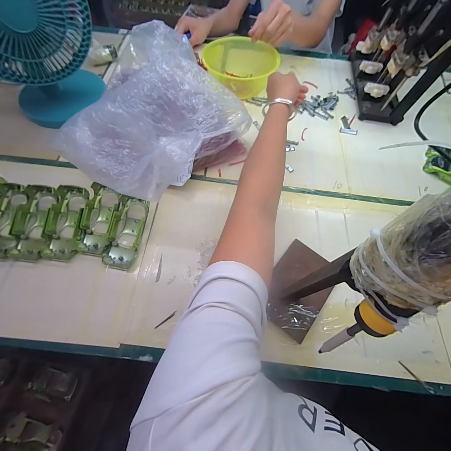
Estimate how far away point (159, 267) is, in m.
0.381
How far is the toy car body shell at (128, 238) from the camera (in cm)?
39.2
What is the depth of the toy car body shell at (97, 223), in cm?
39.7
